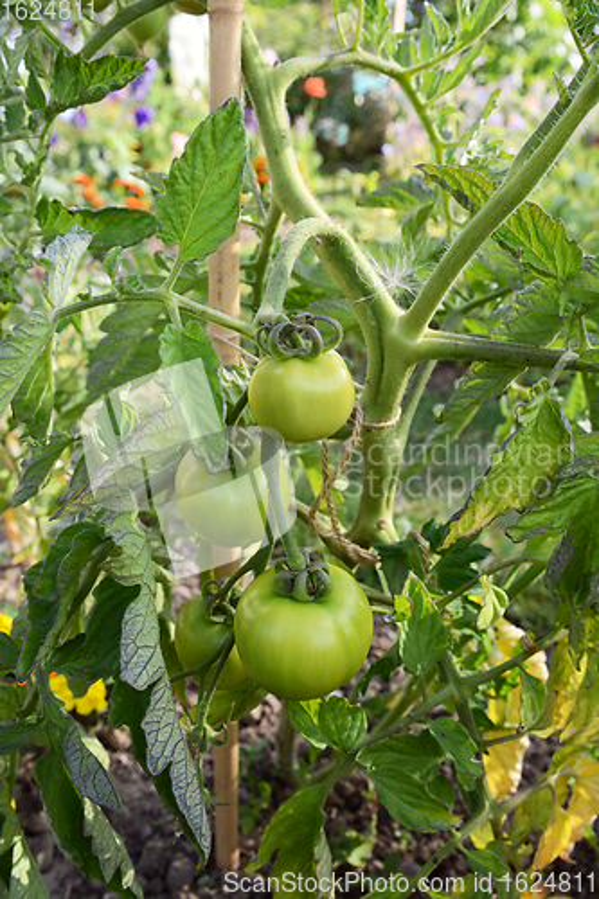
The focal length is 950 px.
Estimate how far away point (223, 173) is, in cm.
40.6
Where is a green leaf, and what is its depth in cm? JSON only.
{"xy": [134, 720], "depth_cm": 46.3}
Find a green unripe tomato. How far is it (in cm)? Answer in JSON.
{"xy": [303, 637], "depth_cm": 39.7}
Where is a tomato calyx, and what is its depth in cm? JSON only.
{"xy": [299, 337], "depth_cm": 38.0}
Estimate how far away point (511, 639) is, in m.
0.65
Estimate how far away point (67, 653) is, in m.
0.45
